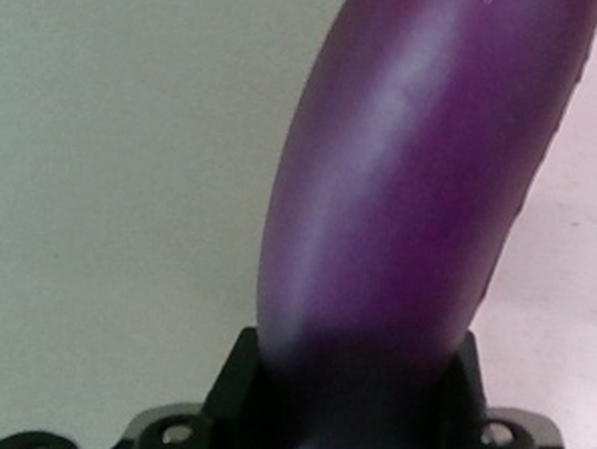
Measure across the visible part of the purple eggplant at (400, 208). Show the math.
Actual size ≈ 3.4 cm
Opposite edges: (281, 168), (504, 243)
Apparent size = √((504 − 281)² + (243 − 168)²) = 235 px
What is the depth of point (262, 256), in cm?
12.2
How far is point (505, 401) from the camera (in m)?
0.205
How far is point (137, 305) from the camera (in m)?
0.252
